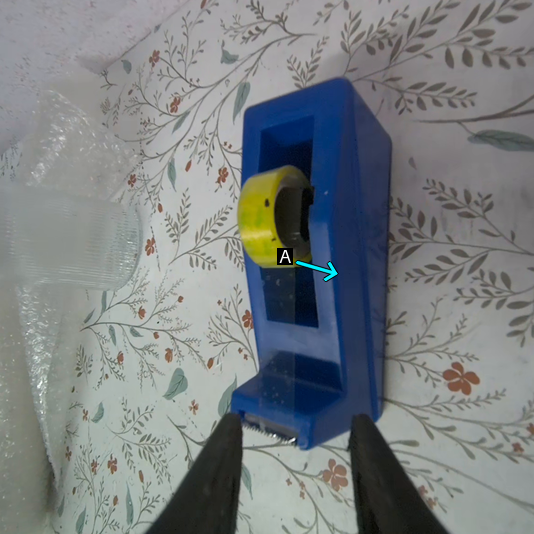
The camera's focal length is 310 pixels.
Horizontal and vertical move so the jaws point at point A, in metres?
The end effector points straight at point A after shifting 0.015m to the right and 0.026m up.

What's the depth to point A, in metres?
The distance between the camera and point A comes out to 0.127m.

